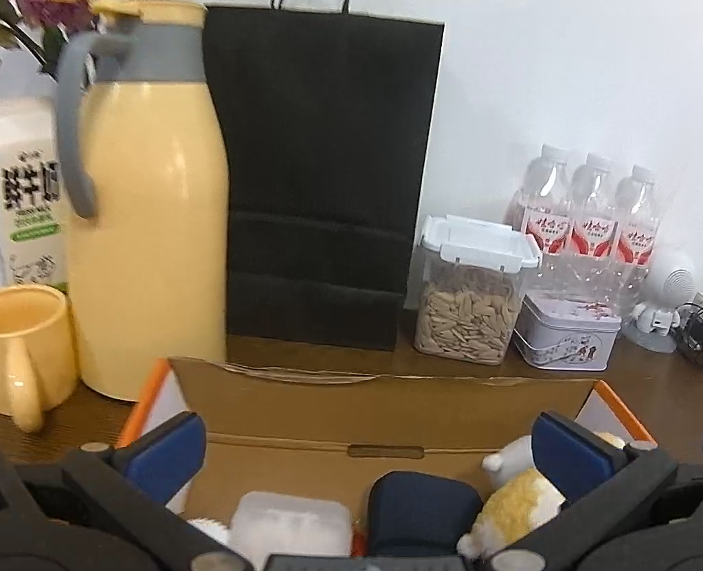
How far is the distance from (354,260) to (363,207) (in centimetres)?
5.2

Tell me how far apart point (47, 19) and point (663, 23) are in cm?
67.6

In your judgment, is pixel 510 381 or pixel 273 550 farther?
pixel 510 381

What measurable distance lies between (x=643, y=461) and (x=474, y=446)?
0.31 m

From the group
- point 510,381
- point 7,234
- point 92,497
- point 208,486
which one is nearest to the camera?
point 92,497

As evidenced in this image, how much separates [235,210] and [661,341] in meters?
0.56

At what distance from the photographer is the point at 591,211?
1.839 feet

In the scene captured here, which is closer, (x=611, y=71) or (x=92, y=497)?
(x=92, y=497)

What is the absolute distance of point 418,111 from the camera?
1.444 ft

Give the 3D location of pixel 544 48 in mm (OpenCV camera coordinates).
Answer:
(222, -276, 521)

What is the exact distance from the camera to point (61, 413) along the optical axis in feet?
1.18

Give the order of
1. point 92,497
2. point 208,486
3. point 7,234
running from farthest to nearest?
point 7,234 → point 208,486 → point 92,497

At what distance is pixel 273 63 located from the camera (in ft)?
1.44

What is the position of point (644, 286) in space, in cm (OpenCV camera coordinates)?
(38.0, 0.1, 59.1)

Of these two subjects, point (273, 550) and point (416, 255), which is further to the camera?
point (416, 255)

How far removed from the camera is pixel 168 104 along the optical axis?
0.33 metres

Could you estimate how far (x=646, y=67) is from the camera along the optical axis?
52.2 cm

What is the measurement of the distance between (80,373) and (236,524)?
0.758ft

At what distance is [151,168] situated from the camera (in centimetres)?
33.4

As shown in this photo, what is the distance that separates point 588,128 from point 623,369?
0.957ft

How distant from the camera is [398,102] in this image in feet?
1.44

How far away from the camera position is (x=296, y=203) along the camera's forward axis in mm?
483

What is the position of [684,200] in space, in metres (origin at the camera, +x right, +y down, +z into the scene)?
(0.452, -0.116, 0.586)
